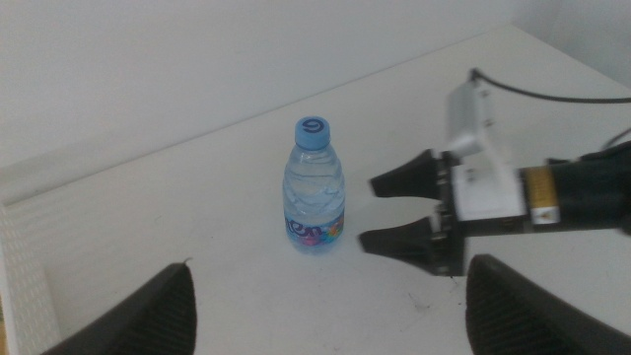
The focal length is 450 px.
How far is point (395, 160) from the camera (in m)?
0.632
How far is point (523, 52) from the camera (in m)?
0.794
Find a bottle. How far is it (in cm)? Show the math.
Pixel: (315, 187)
Endpoints: (283, 184), (344, 181)
Apparent span = sqrt((344 - 283)**2 + (184 - 181)**2) = 61 px
Physical span ~ 6.1 cm
Depth = focal length * physical span / apparent span = 450 * 6.1 / 61 = 45.0 cm
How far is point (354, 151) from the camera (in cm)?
64.7
